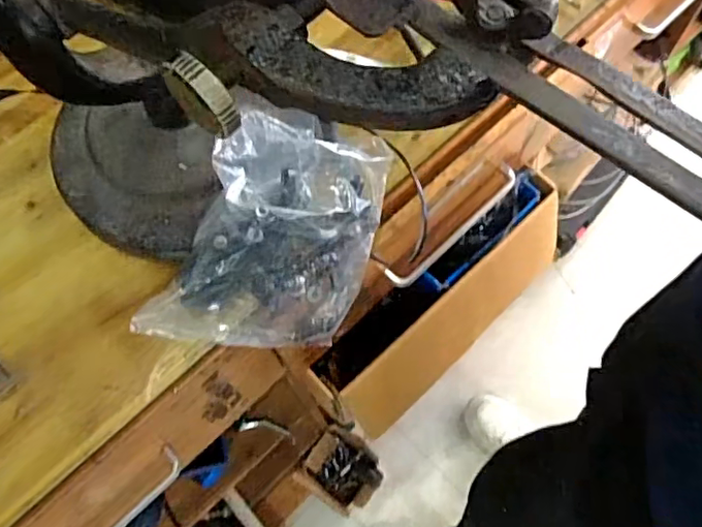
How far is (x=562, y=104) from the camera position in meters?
0.175

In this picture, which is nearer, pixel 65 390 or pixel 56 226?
pixel 65 390

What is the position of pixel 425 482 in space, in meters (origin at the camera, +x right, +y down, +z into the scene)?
(0.154, 0.449, 1.227)

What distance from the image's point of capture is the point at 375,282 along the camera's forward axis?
0.665 metres

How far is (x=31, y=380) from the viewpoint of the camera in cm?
52.7

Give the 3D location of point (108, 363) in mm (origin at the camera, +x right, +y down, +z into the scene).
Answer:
(-211, 87, 530)

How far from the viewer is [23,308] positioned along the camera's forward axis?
551mm

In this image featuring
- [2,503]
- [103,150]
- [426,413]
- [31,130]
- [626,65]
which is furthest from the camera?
[426,413]

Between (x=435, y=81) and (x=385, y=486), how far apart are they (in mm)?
1168

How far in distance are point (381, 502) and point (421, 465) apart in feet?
0.362

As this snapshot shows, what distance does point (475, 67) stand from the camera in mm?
182

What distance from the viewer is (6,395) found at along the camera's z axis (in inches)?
20.51

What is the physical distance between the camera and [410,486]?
1.227 meters

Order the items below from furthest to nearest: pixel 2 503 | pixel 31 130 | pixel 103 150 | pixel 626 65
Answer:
pixel 626 65
pixel 31 130
pixel 103 150
pixel 2 503

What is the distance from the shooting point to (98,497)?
1.906 ft

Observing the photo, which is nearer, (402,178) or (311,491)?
(402,178)

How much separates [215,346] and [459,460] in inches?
33.86

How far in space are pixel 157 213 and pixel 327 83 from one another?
38.4 cm

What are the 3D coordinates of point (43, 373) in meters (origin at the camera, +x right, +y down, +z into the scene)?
(-0.267, 0.096, 0.530)

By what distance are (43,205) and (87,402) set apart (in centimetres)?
20.3

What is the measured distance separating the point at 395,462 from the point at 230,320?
829mm

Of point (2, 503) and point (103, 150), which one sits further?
point (103, 150)

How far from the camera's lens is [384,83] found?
0.184m
